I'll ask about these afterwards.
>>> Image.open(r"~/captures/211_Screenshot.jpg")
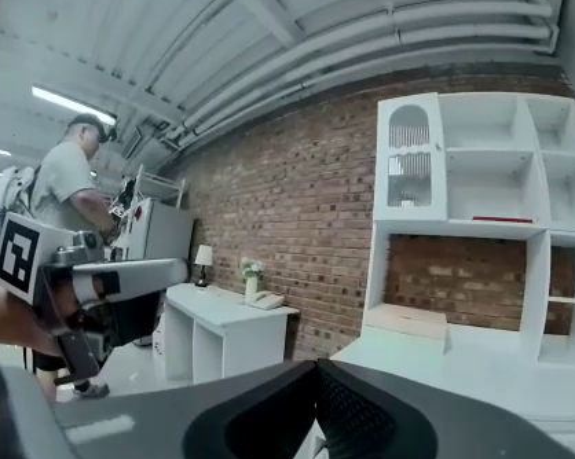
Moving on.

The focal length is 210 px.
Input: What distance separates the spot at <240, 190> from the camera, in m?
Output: 2.07 metres
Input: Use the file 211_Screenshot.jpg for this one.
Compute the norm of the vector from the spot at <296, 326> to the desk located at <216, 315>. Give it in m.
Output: 0.59 metres
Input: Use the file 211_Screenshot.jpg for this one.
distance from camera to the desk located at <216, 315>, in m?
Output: 1.02 metres
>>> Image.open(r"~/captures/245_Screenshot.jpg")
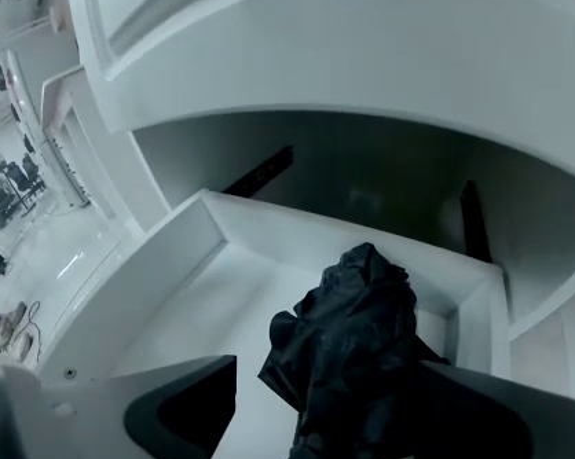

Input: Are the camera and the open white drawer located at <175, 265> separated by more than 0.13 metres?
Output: yes
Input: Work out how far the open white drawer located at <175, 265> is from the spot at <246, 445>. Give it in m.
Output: 0.20 metres
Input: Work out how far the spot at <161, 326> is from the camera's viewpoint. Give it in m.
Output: 0.21 metres
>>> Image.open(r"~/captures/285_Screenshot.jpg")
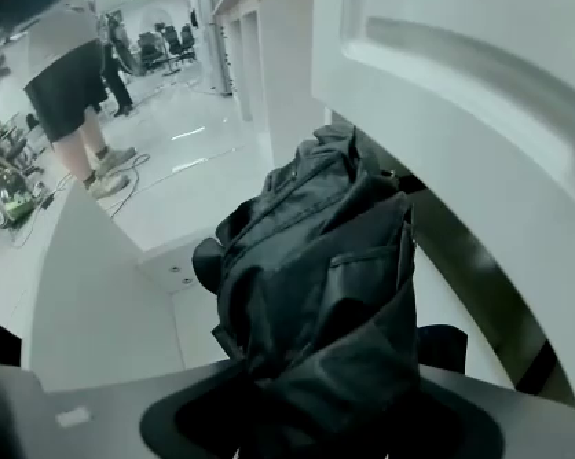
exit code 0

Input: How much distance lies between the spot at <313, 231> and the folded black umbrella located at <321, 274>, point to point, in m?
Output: 0.02 metres
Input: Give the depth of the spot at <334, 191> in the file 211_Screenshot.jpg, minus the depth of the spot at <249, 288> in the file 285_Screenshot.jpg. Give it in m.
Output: 1.30 metres
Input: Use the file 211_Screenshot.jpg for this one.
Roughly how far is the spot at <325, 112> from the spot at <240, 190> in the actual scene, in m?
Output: 1.06 metres
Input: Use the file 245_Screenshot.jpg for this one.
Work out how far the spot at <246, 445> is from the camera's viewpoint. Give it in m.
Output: 0.12 metres
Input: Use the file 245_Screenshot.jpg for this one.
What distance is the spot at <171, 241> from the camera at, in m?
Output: 0.23 metres
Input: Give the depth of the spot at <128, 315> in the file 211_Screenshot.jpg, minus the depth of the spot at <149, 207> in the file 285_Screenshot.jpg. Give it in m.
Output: -0.73 metres
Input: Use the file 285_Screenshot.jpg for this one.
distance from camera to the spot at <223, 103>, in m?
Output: 1.70 metres
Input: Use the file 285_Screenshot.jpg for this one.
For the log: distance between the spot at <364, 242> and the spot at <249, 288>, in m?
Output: 0.06 metres
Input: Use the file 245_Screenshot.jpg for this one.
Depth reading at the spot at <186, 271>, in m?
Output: 0.25 metres
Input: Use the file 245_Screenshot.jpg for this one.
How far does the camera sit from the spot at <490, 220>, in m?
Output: 0.17 metres
